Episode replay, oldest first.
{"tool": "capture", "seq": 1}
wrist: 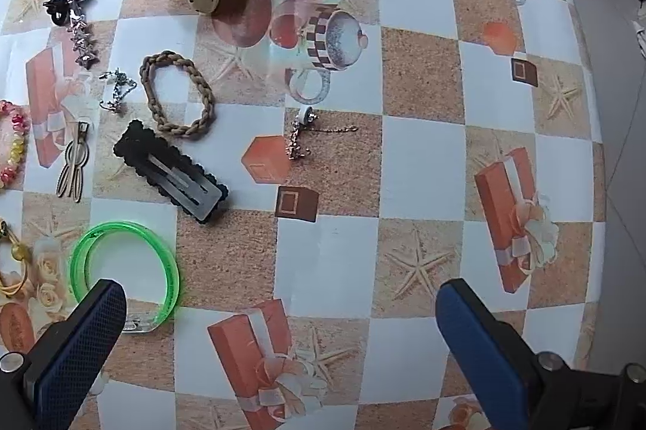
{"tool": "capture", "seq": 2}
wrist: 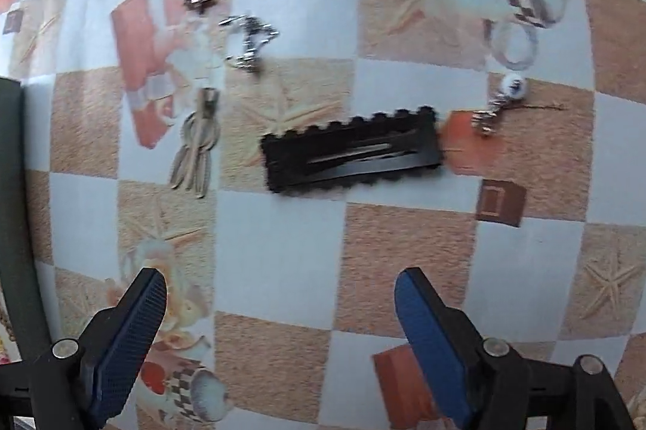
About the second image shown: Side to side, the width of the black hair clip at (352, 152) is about 3 centimeters.
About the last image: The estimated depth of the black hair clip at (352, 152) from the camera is 16 centimeters.
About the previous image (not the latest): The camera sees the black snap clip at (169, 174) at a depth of 23 centimeters.
